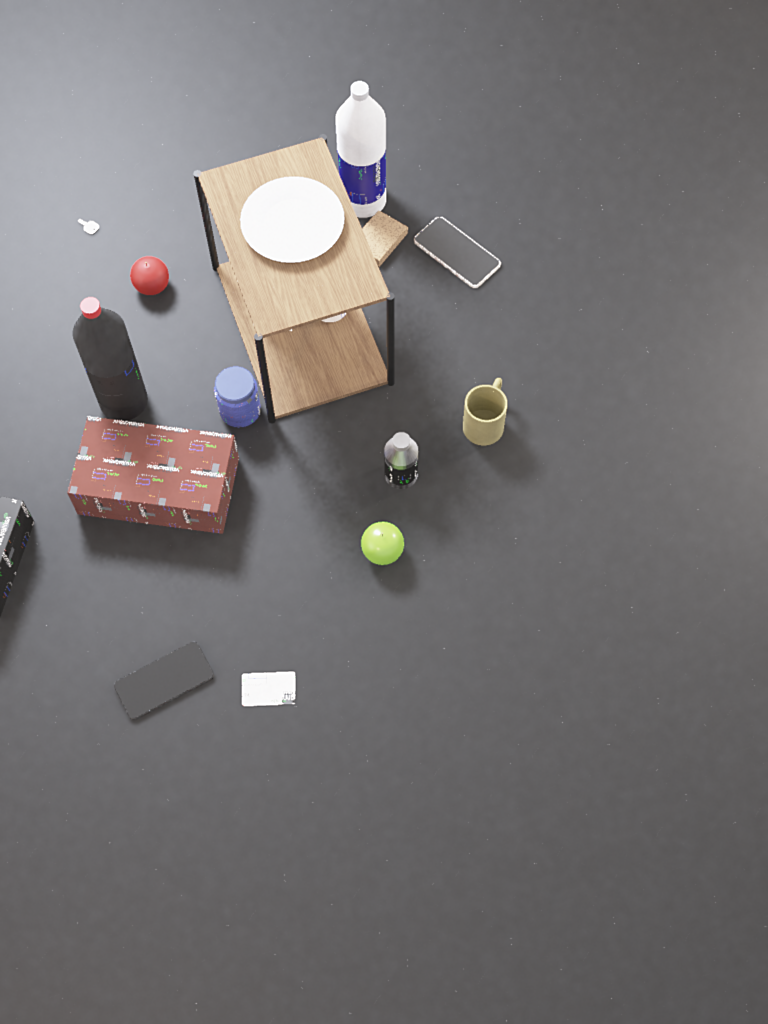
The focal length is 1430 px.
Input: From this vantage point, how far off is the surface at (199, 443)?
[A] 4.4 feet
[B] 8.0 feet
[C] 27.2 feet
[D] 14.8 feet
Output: [B] 8.0 feet
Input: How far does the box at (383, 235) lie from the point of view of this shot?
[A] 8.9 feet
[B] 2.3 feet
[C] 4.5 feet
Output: [A] 8.9 feet
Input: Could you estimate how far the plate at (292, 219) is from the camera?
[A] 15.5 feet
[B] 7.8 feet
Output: [B] 7.8 feet
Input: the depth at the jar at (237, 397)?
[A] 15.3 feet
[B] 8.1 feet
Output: [B] 8.1 feet
